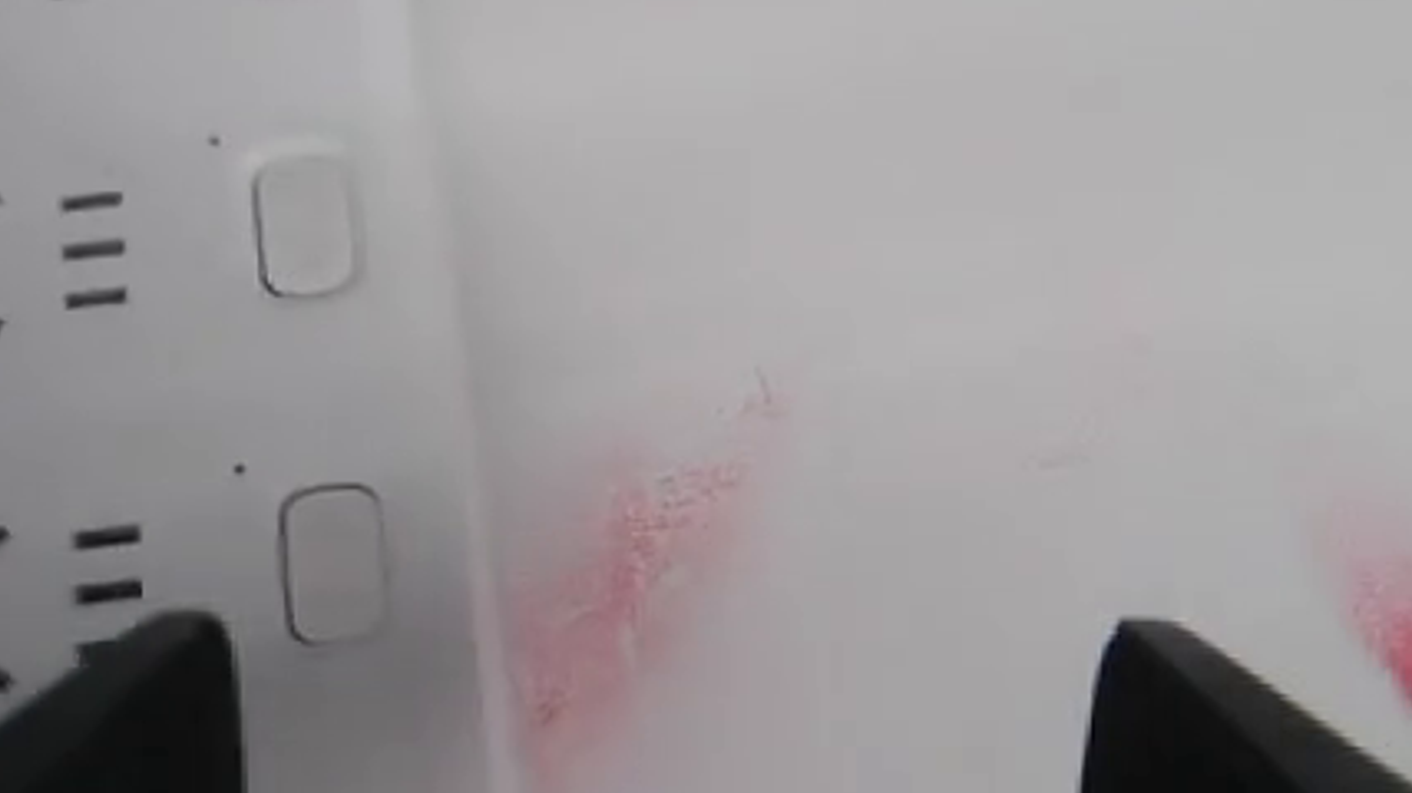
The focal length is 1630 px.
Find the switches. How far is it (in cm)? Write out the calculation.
Position in the image: (329, 563)
Edges: (327, 486), (340, 640)
Apparent span = √((340 − 327)² + (640 − 486)²) = 155 px
Actual span ≈ 1.8 cm
Distance from the camera = focal length × actual span ÷ apparent span = 1630 × 1.8 ÷ 155 = 18.9 cm
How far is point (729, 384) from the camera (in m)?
0.226
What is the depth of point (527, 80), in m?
0.237
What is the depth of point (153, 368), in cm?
19.3
